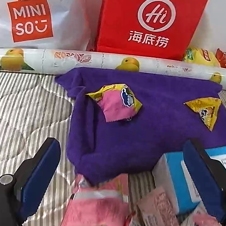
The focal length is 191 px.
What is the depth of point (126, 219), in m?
0.18
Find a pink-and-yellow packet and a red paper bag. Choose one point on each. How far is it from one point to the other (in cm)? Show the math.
Pink-and-yellow packet: at (118, 102), depth ~ 29.4 cm
Red paper bag: at (151, 8), depth ~ 37.4 cm
Difference across the image ~ 20.3 cm
Depth difference = 37.4 - 29.4 = 8.0 cm
Distance = sqrt(difference across the image**2 + depth difference**2) = sqrt(20.3**2 + 8.0**2) = 21.8 cm
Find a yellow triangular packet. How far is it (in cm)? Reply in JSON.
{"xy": [205, 110], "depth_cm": 37.4}
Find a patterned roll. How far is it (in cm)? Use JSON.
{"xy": [95, 62], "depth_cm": 38.4}
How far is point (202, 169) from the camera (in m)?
0.09
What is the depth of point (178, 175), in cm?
22.8
